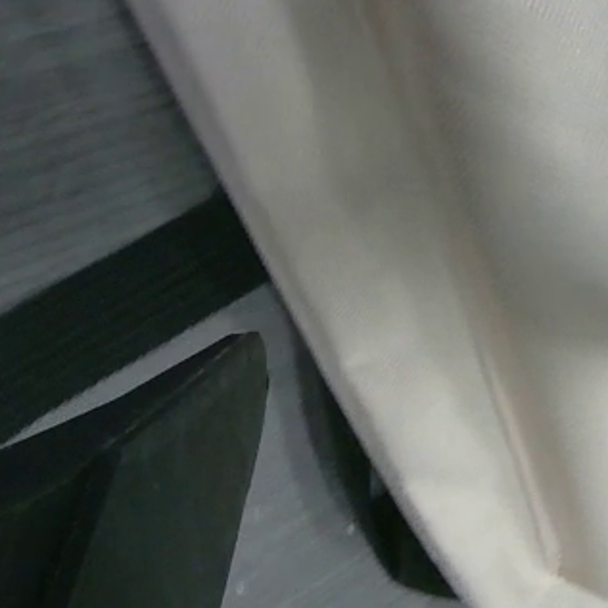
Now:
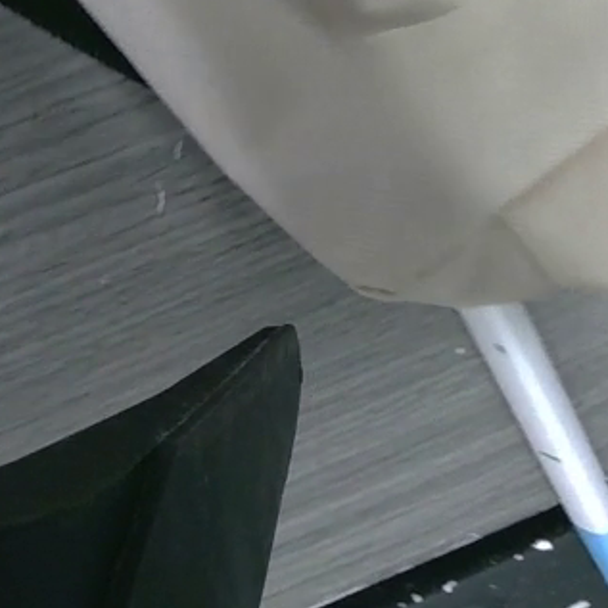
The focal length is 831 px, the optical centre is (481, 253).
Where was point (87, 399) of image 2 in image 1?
out of view
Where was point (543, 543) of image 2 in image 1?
out of view
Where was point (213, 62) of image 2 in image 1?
out of view
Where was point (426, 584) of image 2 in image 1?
out of view
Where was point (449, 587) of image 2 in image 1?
out of view
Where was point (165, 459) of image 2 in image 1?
on the gripper
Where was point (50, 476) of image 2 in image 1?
on the gripper
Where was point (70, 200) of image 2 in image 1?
out of view
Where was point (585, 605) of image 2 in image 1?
out of view
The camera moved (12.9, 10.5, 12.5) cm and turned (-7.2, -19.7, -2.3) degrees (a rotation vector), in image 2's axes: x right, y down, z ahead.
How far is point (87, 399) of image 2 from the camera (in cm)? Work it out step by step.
In image 1: out of view, so can't triangulate
Depth by eye ≈ 17.2 cm
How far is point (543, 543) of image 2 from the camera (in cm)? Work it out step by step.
In image 1: out of view, so can't triangulate
Depth by eye ≈ 22.6 cm
